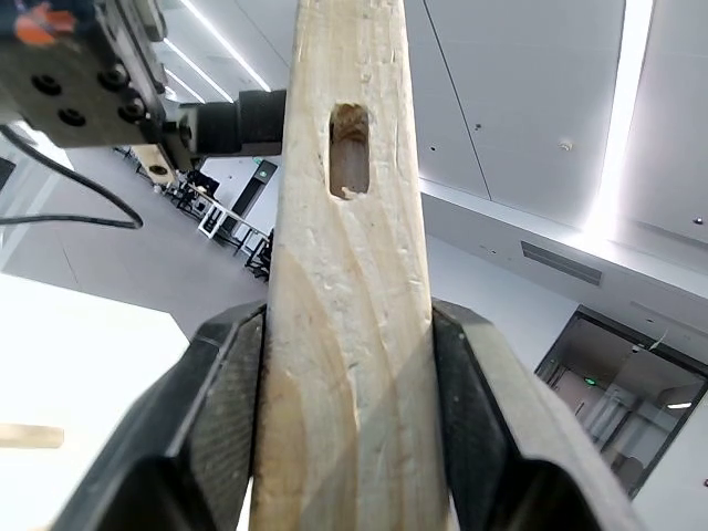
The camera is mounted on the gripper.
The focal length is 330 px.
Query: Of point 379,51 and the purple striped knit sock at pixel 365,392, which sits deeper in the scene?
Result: not in this picture
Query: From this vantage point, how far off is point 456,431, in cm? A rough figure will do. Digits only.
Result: 7
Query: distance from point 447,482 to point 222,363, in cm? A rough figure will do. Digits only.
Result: 5
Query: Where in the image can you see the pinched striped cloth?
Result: no pinched striped cloth in view
